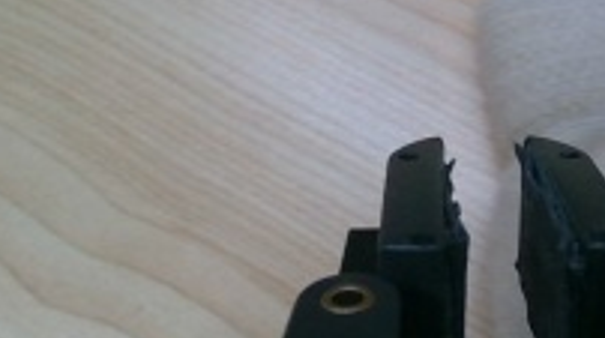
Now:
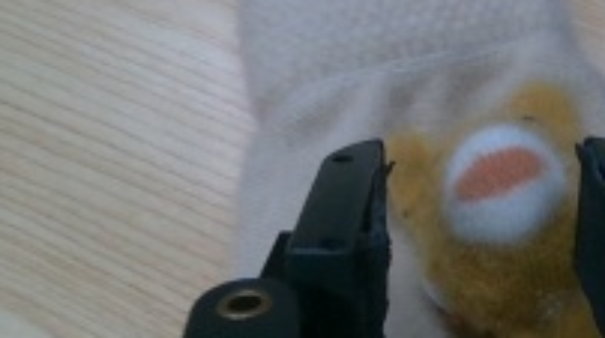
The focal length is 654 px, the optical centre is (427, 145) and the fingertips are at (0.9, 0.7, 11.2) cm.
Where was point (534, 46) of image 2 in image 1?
out of view
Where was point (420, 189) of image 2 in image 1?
out of view
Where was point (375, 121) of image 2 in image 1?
out of view
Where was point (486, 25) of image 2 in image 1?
out of view
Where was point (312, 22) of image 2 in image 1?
[570, 63]
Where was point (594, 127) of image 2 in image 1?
out of view
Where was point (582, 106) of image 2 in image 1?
out of view
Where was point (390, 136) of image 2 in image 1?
out of view
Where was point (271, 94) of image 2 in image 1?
[527, 126]
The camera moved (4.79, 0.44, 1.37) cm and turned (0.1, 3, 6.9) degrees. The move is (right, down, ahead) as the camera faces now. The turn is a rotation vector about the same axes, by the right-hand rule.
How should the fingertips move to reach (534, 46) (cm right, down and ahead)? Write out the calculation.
In image 1: out of view, so can't triangulate
Depth by eye ≈ 14.6 cm
Right of the camera = (x - centre x) * depth / focal length = (534 - 427) * 14.6 / 654 = 2.4 cm
Down from the camera = (y - centre y) * depth / focal length = (46 - 145) * 14.6 / 654 = -2.2 cm
Offset = (right, down, depth) - fingertips = (2.4, -2.2, 14.6) - (0.9, 0.7, 11.2) = (1.5, -2.9, 3.4) cm
Between the fingers? no
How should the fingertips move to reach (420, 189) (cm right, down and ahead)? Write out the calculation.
In image 1: out of view, so can't triangulate
Depth by eye ≈ 10.7 cm
Right of the camera = (x - centre x) * depth / focal length = (420 - 427) * 10.7 / 654 = -0.1 cm
Down from the camera = (y - centre y) * depth / focal length = (189 - 145) * 10.7 / 654 = 0.7 cm
Offset = (right, down, depth) - fingertips = (-0.1, 0.7, 10.7) - (0.9, 0.7, 11.2) = (-1.0, 0.0, -0.5) cm
Between the fingers? yes
